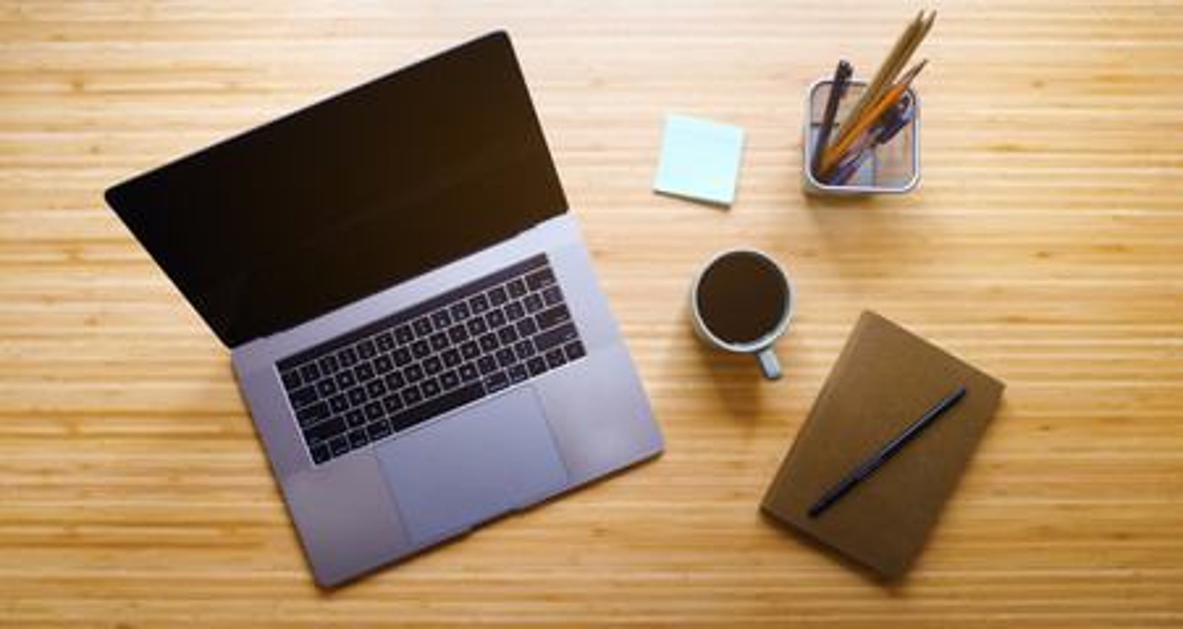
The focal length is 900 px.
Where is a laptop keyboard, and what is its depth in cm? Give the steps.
Position in the image: (431, 360)
Edge pixels: (295, 412), (565, 305)
Size in pixels = √((565 − 295)² + (412 − 305)²) = 290 px
Real size ≈ 25.9 cm
Distance = focal length × real size / size in pixels = 900 × 25.9 / 290 = 80.4 cm
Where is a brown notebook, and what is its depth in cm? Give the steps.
Position in the image: (872, 423)
Edge pixels: (832, 546), (929, 344)
Size in pixels = √((929 − 832)² + (546 − 344)²) = 224 px
Real size ≈ 20.6 cm
Distance = focal length × real size / size in pixels = 900 × 20.6 / 224 = 82.8 cm
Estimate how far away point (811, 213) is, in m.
0.856
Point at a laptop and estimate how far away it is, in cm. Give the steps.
Position in the image: (405, 305)
Edge pixels: (289, 116), (525, 504)
Size in pixels = √((525 − 289)² + (504 − 116)²) = 454 px
Real size ≈ 40.4 cm
Distance = focal length × real size / size in pixels = 900 × 40.4 / 454 = 80.1 cm
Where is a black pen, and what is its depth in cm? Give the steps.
Position in the image: (882, 454)
Edge pixels: (809, 514), (963, 386)
Size in pixels = √((963 − 809)² + (514 − 386)²) = 200 px
Real size ≈ 18.3 cm
Distance = focal length × real size / size in pixels = 900 × 18.3 / 200 = 82.3 cm
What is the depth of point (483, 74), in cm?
70.4
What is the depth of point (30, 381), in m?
0.840
